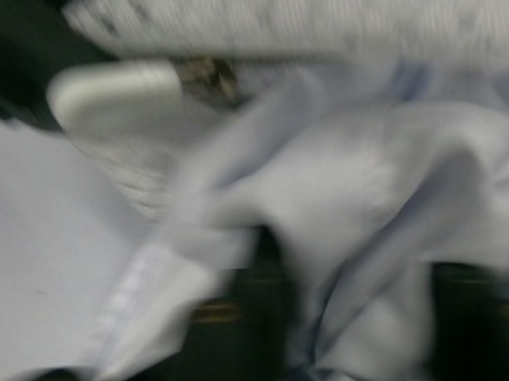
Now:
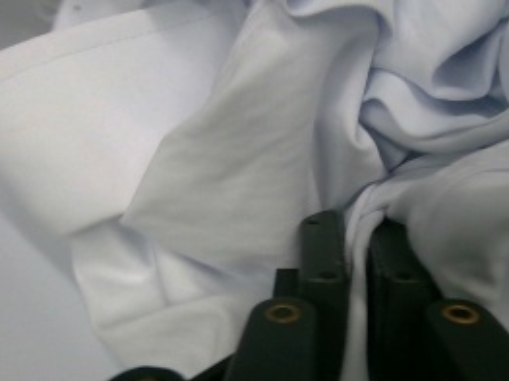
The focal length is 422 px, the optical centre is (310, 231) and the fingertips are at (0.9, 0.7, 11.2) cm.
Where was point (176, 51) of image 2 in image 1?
[196, 266]
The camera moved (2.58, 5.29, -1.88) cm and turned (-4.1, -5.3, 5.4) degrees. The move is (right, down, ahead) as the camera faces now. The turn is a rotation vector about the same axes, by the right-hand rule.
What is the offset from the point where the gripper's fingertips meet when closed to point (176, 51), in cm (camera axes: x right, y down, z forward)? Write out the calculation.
In image 1: (196, 266)
Lens distortion: small
With the camera's turn undone = (196, 266) rotated by (4.1, 5.3, -5.4) degrees = (240, 244)
Shift in y = 244 - 51 = 193 px
Pixels from centre = 244 - 231 = 13 px
Depth = (focal length * move down - pixels from centre * move ahead) / shift = (422 * 5.29 - 13 * (-1.88)) / 193 = (2232.38 - (-24.44)) / 193 = 2256.82 / 193 = 11.7 cm
Right of the camera = (x - centre x) * depth / focal length = (176 - 310) * 11.7 / 422 = -3.7 cm
Down from the camera = (y - centre y) * depth / focal length = (51 - 231) * 11.7 / 422 = -5.0 cm
Offset = (right, down, depth) - fingertips = (-3.7, -5.0, 11.7) - (0.9, 0.7, 11.2) = (-4.6, -5.7, 0.5) cm
Between the fingers? no
